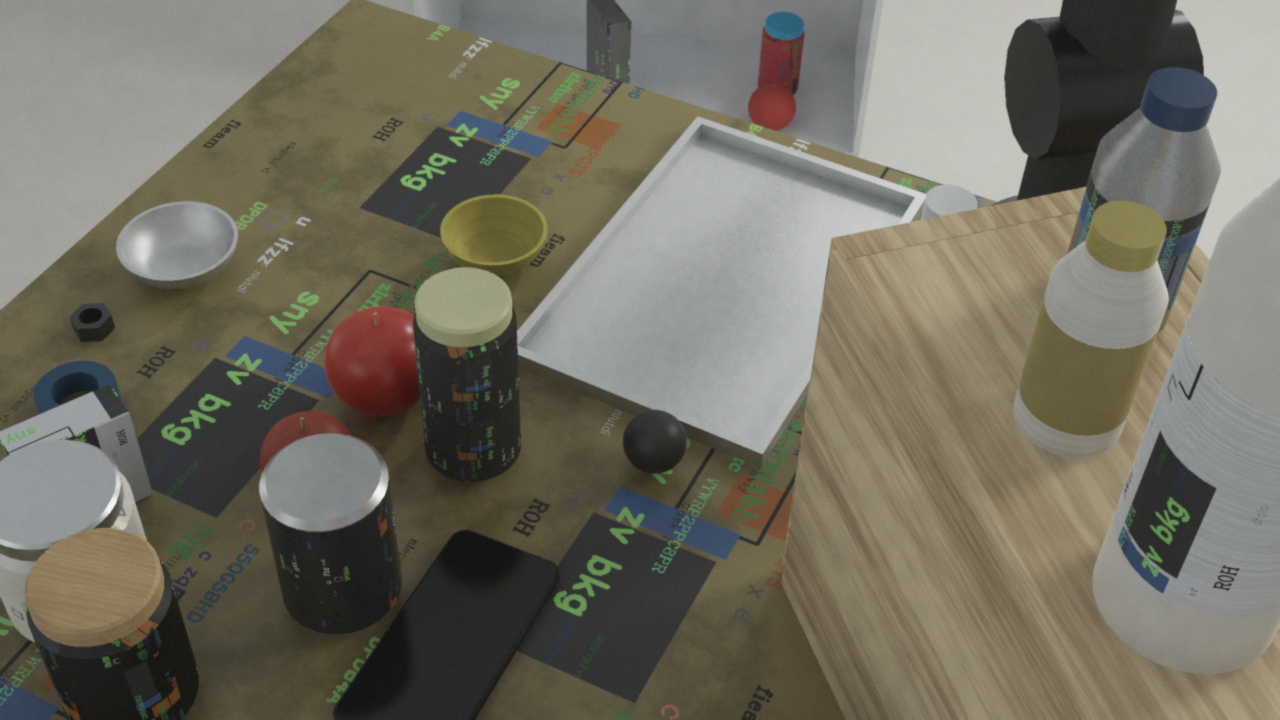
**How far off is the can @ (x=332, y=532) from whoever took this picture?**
around 91.7 centimetres

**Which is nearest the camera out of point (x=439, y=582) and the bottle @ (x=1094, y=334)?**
the bottle @ (x=1094, y=334)

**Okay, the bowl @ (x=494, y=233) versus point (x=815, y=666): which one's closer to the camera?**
point (x=815, y=666)

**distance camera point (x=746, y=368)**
around 115.7 centimetres

